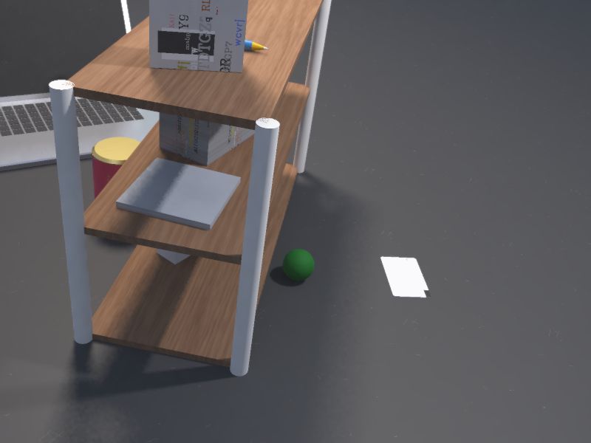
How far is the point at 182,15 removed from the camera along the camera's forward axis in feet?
1.843

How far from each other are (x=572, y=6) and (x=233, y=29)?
7.618ft

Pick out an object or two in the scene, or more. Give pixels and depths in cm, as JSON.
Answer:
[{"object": "tile", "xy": [179, 193], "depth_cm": 67.1}, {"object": "card", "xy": [405, 277], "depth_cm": 87.0}]

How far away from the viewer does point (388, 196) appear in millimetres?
1048

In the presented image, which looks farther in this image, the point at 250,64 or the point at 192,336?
the point at 192,336

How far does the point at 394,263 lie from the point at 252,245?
366mm

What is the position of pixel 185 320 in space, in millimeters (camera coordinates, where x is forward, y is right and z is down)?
(733, -131, 118)

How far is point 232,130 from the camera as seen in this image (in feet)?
2.510

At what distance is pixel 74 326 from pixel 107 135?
478 mm

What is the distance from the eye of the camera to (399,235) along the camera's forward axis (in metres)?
0.957

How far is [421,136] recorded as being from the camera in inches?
49.85

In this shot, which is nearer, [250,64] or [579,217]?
[250,64]

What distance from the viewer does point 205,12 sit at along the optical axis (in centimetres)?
56.4

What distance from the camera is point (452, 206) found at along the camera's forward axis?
105.0 centimetres

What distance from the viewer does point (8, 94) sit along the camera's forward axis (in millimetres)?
1123

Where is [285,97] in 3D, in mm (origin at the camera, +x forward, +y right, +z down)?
(944, -15, -191)

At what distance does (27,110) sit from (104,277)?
480 mm
